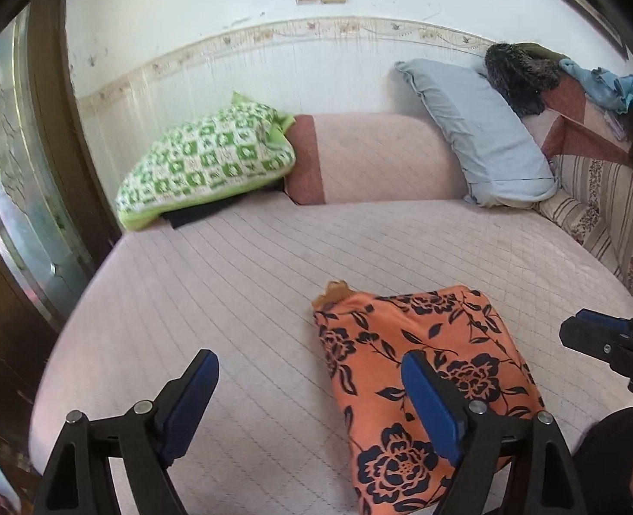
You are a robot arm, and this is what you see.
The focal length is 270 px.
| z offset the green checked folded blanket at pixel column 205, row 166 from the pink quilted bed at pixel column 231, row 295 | 121mm |
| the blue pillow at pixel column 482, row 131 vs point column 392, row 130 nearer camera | The blue pillow at pixel column 482, row 131 |
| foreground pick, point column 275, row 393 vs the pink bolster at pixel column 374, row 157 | Point column 275, row 393 |
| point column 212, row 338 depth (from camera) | 354mm |
